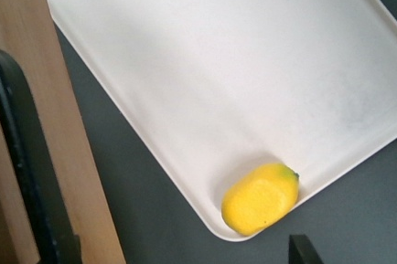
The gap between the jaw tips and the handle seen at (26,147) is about 3.1 inches.
